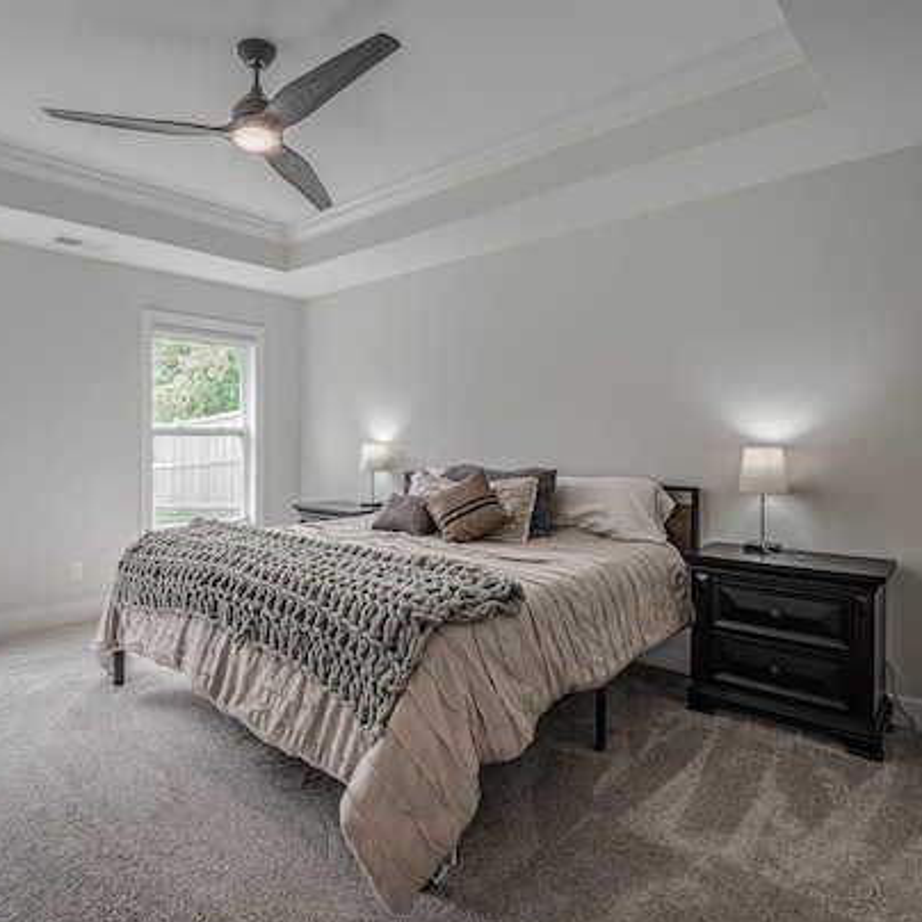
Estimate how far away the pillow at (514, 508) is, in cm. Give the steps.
Edges: (514, 476), (514, 543)
Physical size ≈ 35.8 cm
Size in the image = 543 - 476 = 67 px
Focal length ≈ 680 px
Depth = focal length × physical size / size in the image = 680 × 35.8 / 67 = 363.3 cm
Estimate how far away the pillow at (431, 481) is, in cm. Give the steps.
Edges: (410, 477), (456, 481)
Physical size ≈ 28.7 cm
Size in the image = √((456 - 410)² + (481 - 477)²) = 46 px
Depth = focal length × physical size / size in the image = 680 × 28.7 / 46 = 424.3 cm
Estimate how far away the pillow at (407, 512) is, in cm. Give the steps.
Edges: (373, 518), (436, 526)
Physical size ≈ 35.6 cm
Size in the image = √((436 - 373)² + (526 - 518)²) = 64 px
Depth = focal length × physical size / size in the image = 680 × 35.6 / 64 = 378.2 cm
